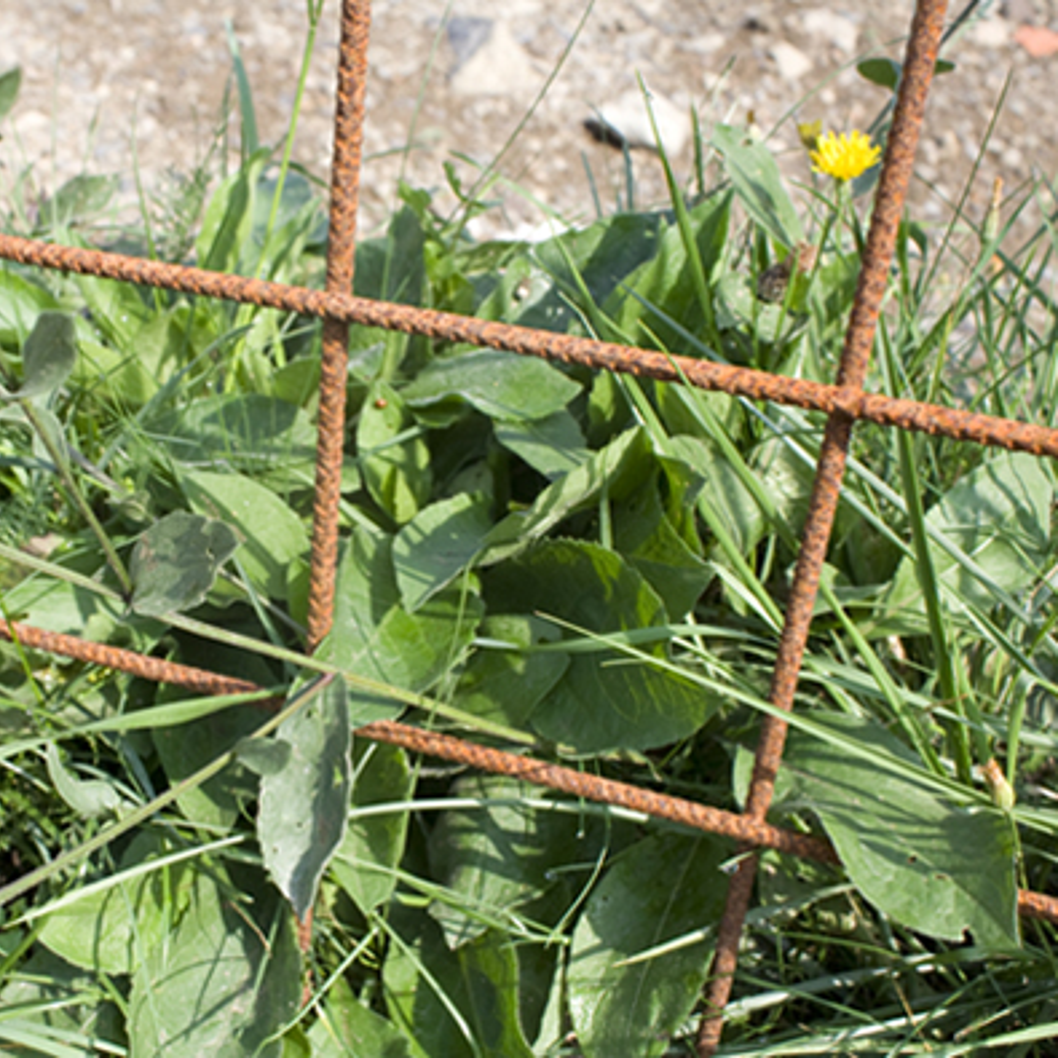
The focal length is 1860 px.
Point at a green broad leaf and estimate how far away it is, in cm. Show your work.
Position in the image: (906, 834)
Endpoints: (796, 729), (1016, 938)
Size in pixels = sqrt((1016 - 796)^2 + (938 - 729)^2) = 303 px
Actual size ≈ 9.9 cm
Depth = focal length * actual size / size in pixels = 1860 * 9.9 / 303 = 60.8 cm
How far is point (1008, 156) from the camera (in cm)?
125.1
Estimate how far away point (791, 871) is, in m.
0.658
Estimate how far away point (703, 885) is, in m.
0.661
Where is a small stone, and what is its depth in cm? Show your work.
Position in the image: (638, 124)
Endpoints: (585, 121), (689, 127)
Size in pixels = sqrt((689 - 585)^2 + (127 - 121)^2) = 104 px
Actual size ≈ 7.2 cm
Depth = focal length * actual size / size in pixels = 1860 * 7.2 / 104 = 128.8 cm
